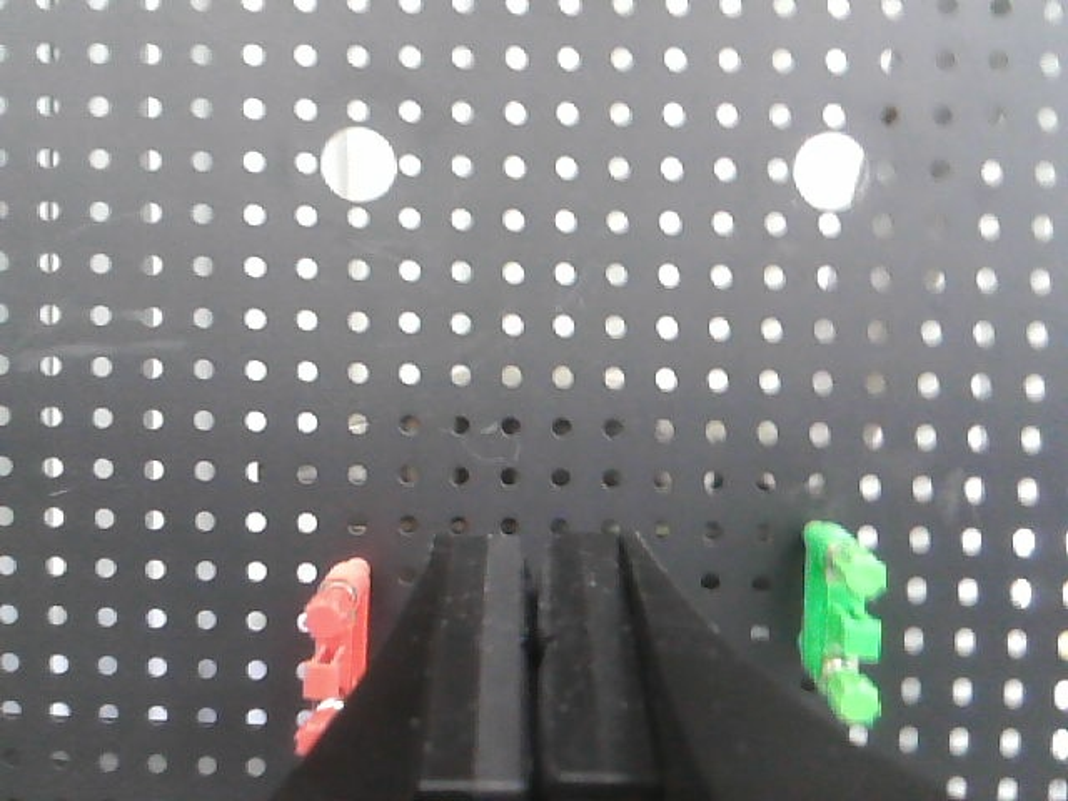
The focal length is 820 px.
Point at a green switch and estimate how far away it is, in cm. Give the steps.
Location: (843, 571)
Edges: (838, 717), (847, 532)
Size in the image = √((847 − 838)² + (717 − 532)²) = 185 px
Actual size ≈ 5.2 cm
Distance from the camera = focal length × actual size ÷ size in the image = 820 × 5.2 ÷ 185 = 23.0 cm
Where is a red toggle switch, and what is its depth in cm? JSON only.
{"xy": [336, 613], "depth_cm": 23.2}
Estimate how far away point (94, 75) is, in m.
0.26
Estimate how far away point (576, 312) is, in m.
0.26
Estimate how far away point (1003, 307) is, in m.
0.26
